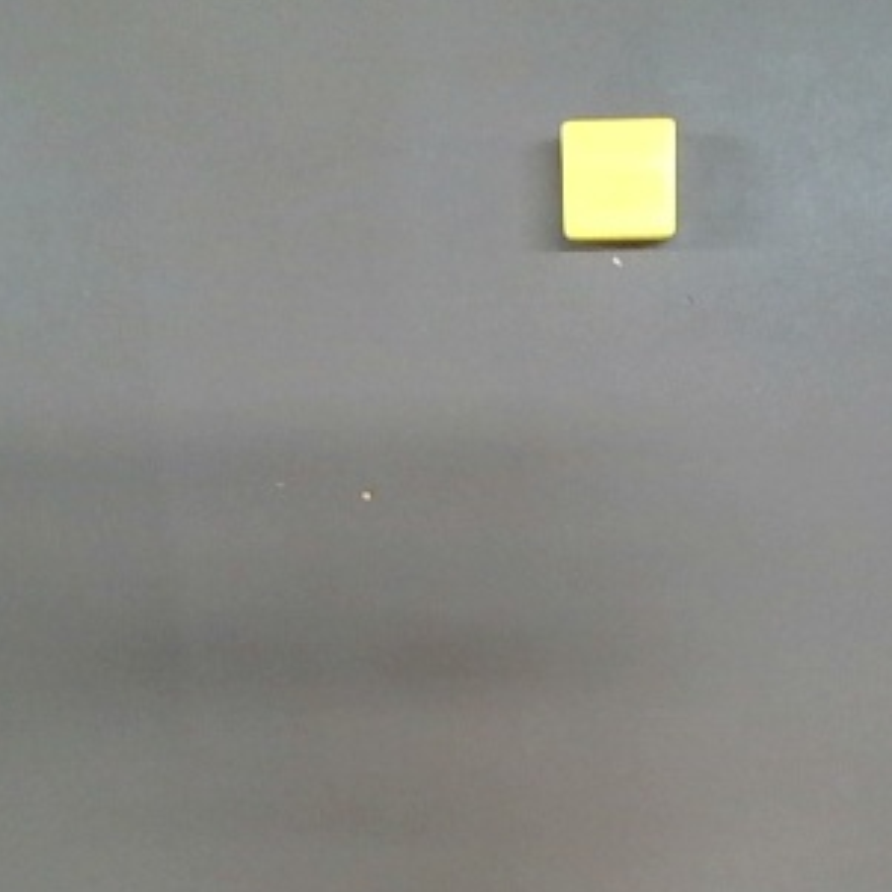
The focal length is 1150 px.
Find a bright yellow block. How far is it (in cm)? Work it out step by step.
Pixel: (614, 158)
Endpoints: (617, 120), (617, 241)
Apparent size = 241 - 120 = 121 px
Physical size ≈ 5.2 cm
Distance from the camera = focal length × physical size / apparent size = 1150 × 5.2 / 121 = 49.4 cm
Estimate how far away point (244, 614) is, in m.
0.61
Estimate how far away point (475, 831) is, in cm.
64.1
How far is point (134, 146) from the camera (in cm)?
55.3
